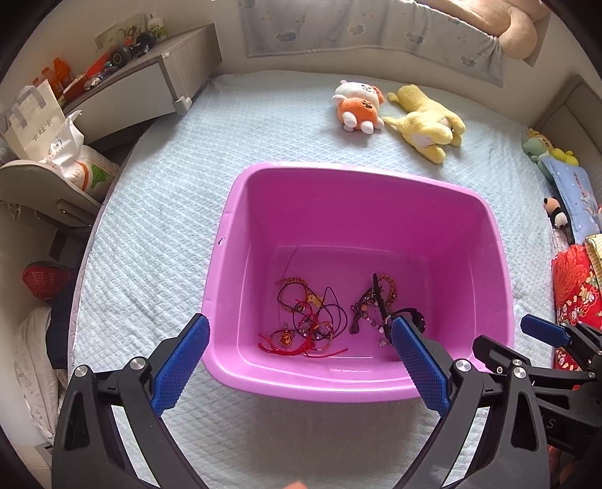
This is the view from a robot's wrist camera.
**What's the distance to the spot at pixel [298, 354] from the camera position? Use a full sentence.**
From where the picture was taken, the spot at pixel [298, 354] is about 0.349 m away.

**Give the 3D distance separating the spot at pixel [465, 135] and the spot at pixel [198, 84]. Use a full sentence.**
The distance of the spot at pixel [465, 135] from the spot at pixel [198, 84] is about 0.935 m.

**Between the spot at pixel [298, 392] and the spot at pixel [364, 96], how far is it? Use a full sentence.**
The distance of the spot at pixel [364, 96] from the spot at pixel [298, 392] is about 0.662 m.

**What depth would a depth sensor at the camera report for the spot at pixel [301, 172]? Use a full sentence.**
From the lens, the spot at pixel [301, 172] is about 0.269 m away.

